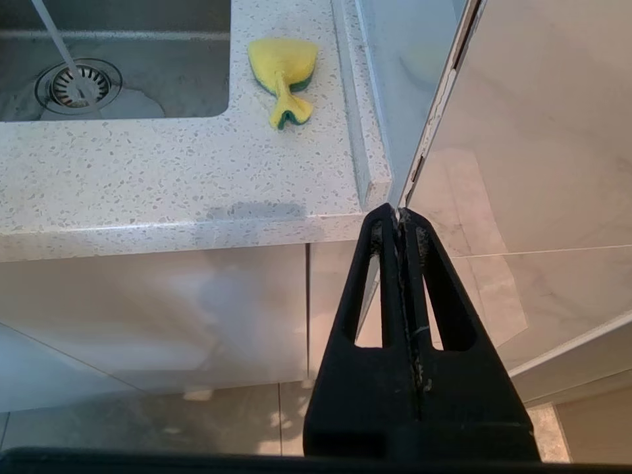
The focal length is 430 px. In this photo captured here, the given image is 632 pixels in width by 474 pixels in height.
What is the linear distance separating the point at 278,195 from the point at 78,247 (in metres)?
0.139

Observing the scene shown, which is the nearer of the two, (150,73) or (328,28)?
(328,28)

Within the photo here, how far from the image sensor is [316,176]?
0.310 m

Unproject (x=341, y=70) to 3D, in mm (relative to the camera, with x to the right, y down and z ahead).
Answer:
(22, -140, 354)

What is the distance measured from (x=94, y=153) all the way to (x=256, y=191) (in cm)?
12.4

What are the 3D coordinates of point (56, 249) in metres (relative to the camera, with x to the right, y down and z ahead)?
(-0.174, 0.009, 0.302)

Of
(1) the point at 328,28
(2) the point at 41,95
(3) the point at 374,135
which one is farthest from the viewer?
(2) the point at 41,95

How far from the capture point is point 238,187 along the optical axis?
0.307 meters

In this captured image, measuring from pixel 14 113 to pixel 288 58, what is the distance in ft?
1.742

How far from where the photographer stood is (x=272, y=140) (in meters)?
0.326

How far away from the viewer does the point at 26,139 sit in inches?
13.02

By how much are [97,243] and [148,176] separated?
5.7cm

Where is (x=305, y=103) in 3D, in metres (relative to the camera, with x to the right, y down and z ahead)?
(-0.007, -0.105, 0.335)

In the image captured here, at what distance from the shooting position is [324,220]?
295 millimetres

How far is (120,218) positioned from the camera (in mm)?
297

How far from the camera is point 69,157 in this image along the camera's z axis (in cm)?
32.2

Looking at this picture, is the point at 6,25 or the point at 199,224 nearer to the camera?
the point at 199,224

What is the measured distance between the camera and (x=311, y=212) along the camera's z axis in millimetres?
296

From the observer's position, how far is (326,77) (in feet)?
1.165

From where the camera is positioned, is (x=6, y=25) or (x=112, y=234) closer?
(x=112, y=234)

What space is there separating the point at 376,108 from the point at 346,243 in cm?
9.9

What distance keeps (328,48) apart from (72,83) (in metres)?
0.512

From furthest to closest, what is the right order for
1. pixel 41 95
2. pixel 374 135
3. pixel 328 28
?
1. pixel 41 95
2. pixel 328 28
3. pixel 374 135
